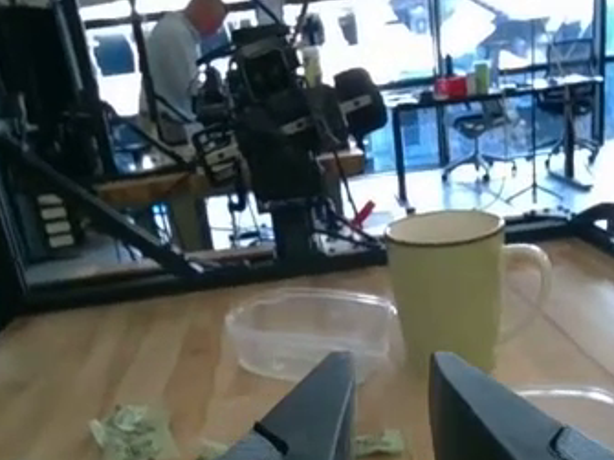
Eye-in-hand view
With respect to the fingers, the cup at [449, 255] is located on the right.
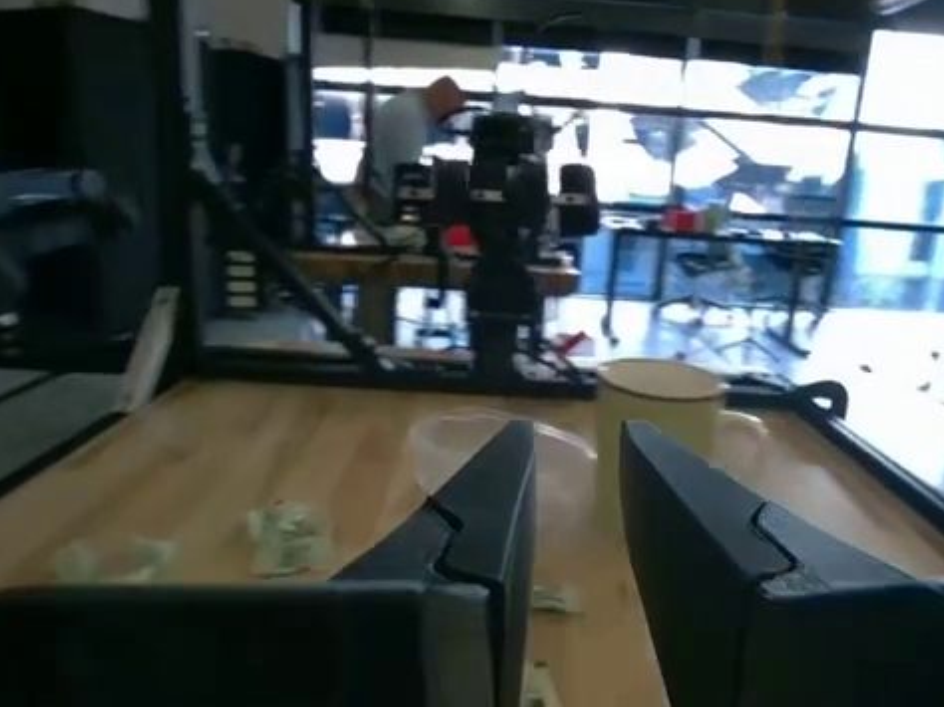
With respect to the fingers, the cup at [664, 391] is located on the right.
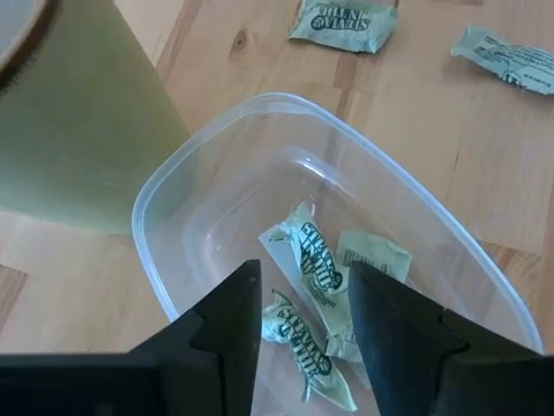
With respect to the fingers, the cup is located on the left.
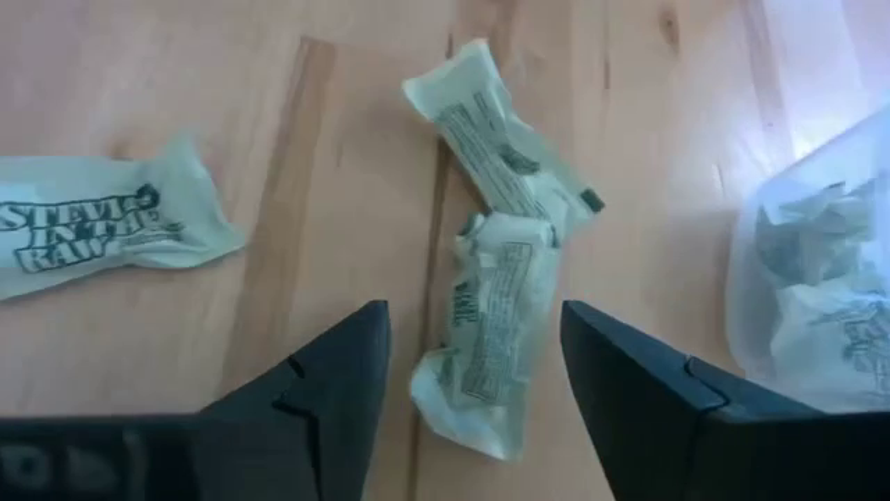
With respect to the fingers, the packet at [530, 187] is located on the right.
